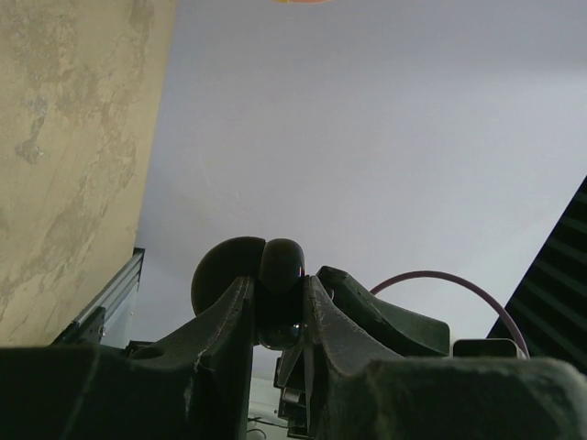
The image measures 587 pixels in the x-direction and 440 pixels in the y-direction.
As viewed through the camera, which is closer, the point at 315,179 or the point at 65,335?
the point at 65,335

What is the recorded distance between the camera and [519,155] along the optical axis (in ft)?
2.53

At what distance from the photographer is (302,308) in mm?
144

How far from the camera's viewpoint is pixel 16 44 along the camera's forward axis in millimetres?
251

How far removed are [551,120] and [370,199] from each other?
0.42m

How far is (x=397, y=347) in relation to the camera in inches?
8.12

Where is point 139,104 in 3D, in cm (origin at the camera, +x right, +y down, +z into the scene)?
(-23.4, -17.4, 52.2)

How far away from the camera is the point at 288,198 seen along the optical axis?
730 mm

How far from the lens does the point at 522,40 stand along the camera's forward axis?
0.69 m

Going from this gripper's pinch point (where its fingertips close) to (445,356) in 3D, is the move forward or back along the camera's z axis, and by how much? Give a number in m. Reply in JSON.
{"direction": "forward", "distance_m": 0.075}

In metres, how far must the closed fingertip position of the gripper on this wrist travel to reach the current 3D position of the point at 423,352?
0.12

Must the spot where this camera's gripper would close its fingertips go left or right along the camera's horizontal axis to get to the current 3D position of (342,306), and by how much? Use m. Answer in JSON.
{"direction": "right", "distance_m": 0.029}

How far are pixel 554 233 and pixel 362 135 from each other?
6.857 feet

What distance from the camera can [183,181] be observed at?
691 mm

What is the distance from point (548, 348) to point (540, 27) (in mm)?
2001

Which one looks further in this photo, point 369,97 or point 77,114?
point 369,97

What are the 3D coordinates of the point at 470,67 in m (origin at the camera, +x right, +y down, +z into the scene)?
(0.339, -0.307, 0.696)

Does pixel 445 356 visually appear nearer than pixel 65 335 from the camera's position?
Yes

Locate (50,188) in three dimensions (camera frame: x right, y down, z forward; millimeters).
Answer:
(-239, -34, 341)

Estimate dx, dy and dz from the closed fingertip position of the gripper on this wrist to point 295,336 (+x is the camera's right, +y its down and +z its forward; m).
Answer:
(0.007, 0.021, -0.005)

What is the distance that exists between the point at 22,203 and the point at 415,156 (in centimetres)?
66.3

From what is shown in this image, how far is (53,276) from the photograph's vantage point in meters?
0.39

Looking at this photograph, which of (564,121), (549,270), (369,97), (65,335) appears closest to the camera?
(65,335)

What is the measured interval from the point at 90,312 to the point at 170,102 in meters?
0.38

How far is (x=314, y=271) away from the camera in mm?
797

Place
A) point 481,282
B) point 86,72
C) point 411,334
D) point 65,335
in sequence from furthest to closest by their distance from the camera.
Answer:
1. point 481,282
2. point 65,335
3. point 86,72
4. point 411,334

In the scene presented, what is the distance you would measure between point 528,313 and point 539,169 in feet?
5.97
